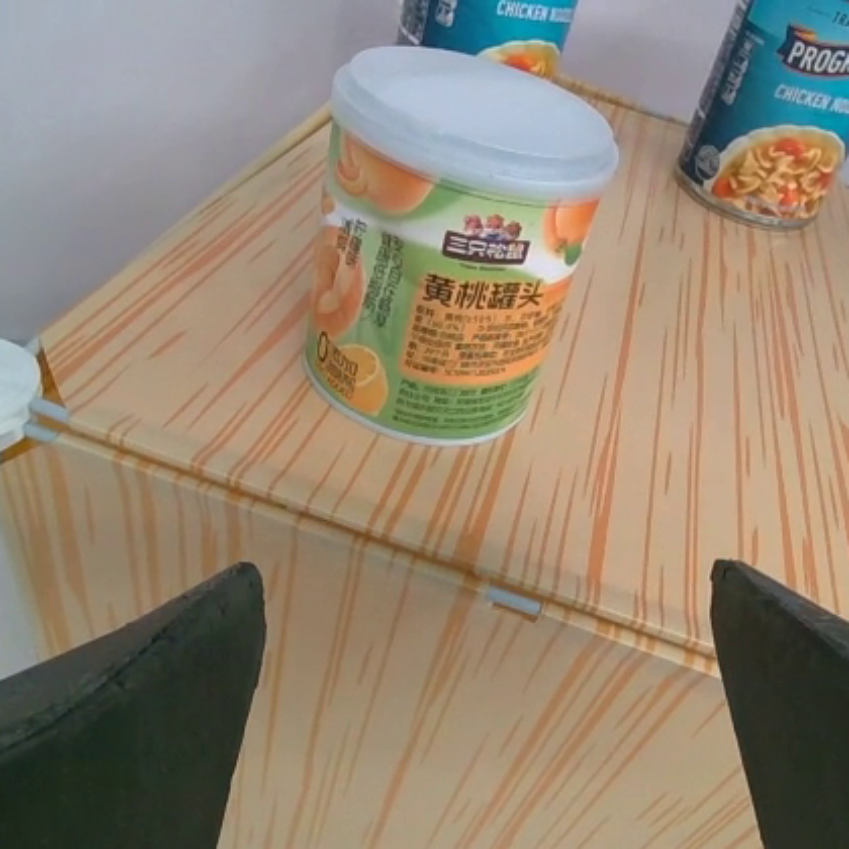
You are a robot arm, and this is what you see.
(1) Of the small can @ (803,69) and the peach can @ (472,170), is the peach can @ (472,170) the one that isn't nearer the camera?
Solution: No
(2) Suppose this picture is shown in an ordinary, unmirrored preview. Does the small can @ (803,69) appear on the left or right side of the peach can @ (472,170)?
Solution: Right
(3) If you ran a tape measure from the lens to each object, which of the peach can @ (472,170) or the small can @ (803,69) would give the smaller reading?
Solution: The peach can
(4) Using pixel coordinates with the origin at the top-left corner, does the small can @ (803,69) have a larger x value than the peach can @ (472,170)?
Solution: Yes
